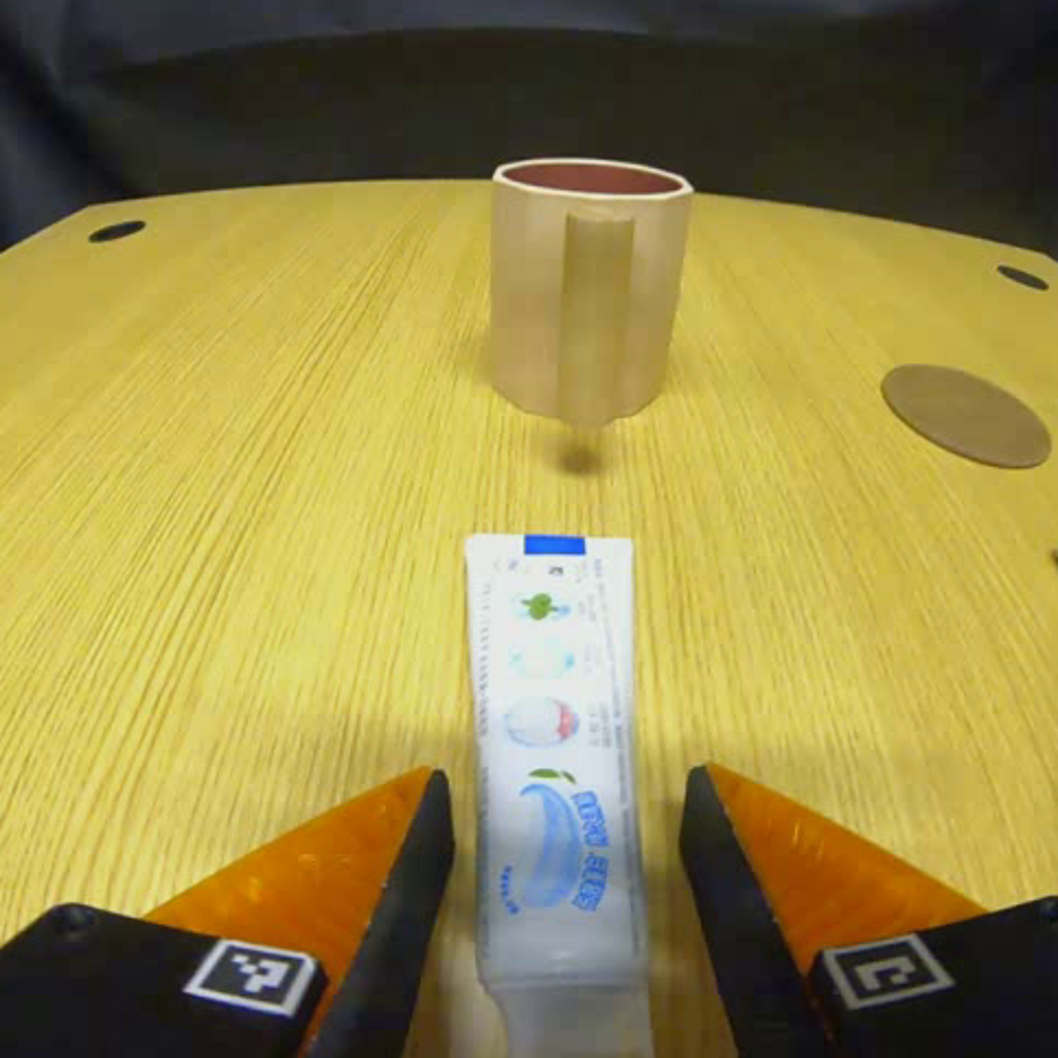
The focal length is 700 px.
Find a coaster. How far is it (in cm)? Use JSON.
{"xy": [962, 412], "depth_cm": 28.9}
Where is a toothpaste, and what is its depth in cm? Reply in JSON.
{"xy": [553, 581], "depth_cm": 18.9}
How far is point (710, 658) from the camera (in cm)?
17.8
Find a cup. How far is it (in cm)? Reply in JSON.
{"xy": [592, 215], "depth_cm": 18.2}
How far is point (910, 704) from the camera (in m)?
0.167
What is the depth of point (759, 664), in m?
0.177
